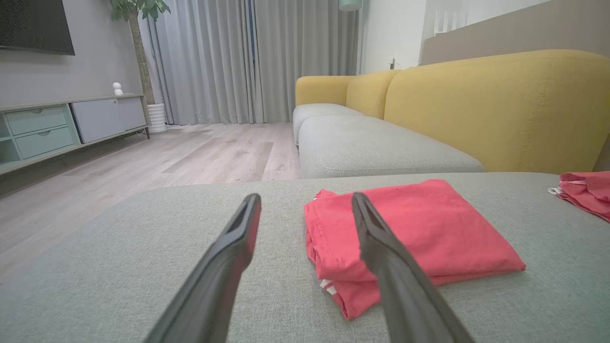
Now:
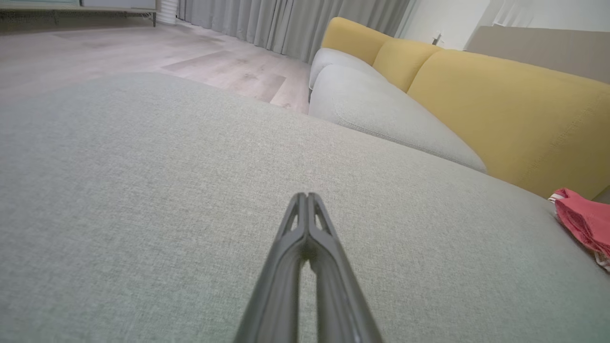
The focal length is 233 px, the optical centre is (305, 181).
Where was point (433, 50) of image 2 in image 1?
[392, 74]
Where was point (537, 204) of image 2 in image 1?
[539, 185]
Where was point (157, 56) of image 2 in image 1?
[157, 163]
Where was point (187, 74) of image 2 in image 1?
[185, 170]
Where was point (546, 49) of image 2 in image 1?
[489, 37]
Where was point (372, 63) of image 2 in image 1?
[345, 102]
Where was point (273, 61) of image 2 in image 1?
[259, 132]
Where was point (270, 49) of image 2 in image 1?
[254, 122]
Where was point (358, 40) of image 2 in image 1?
[325, 89]
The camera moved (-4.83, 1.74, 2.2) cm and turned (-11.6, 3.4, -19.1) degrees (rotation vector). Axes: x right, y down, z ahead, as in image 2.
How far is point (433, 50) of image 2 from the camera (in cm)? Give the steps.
Match in image 1: (392, 74)
Lens distortion: small
Without the rotation = (392, 74) rotated by (11.6, -3.4, 19.1) degrees = (426, 52)
Parallax in x = 426 - 433 = -7 px, too small to triangulate
Depth by eye: about 147.6 cm
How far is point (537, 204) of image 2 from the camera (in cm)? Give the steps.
Match in image 1: (539, 185)
Lens distortion: too large to triangulate
Depth by eye: about 45.9 cm
